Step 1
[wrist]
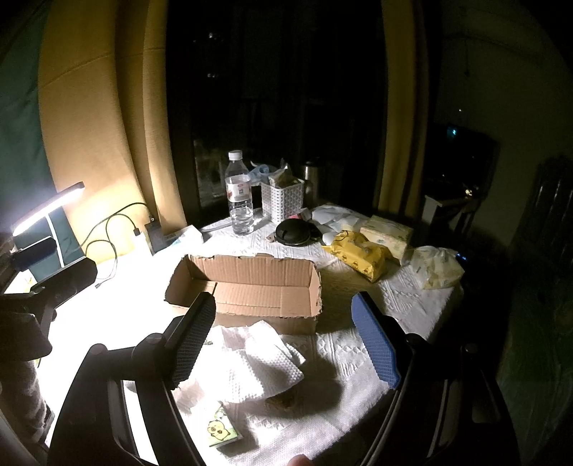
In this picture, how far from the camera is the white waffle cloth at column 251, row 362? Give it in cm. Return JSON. {"answer_cm": 23.8}
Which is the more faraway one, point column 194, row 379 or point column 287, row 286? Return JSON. {"answer": "point column 287, row 286"}
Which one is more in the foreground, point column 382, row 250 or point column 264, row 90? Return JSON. {"answer": "point column 382, row 250"}
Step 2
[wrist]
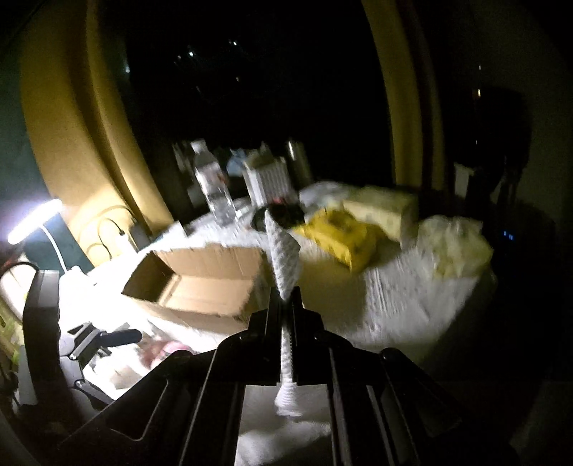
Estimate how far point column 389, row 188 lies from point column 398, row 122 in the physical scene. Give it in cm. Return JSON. {"answer_cm": 24.5}
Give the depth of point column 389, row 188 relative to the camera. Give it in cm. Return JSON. {"answer_cm": 73.2}
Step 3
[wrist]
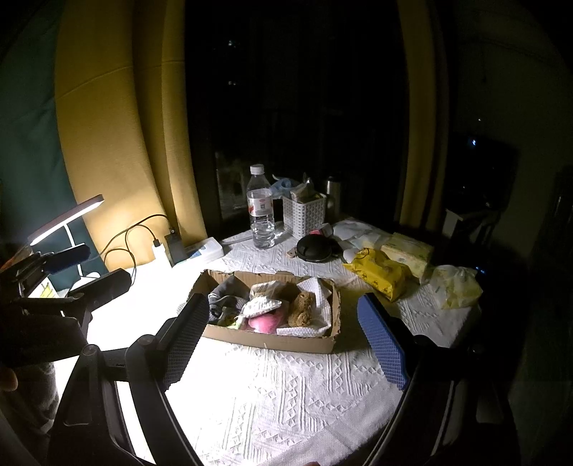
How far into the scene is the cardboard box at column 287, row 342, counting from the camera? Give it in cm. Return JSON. {"answer_cm": 31.1}
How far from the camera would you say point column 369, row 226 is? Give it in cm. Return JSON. {"answer_cm": 60.3}
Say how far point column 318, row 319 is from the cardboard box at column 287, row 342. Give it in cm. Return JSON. {"answer_cm": 7.4}
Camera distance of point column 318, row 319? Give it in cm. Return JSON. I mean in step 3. {"answer_cm": 35.6}
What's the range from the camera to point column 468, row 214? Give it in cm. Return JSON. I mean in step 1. {"answer_cm": 130.7}
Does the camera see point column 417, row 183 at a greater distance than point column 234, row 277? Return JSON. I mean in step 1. {"answer": true}
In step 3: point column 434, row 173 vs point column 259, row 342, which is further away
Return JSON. {"answer": "point column 434, row 173"}
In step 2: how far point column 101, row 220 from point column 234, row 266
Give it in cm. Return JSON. {"answer_cm": 41.3}
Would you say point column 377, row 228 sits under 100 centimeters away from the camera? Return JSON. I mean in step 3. {"answer": true}
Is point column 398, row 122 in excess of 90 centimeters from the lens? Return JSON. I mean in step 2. {"answer": false}
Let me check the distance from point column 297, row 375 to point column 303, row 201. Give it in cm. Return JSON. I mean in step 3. {"answer_cm": 42.6}
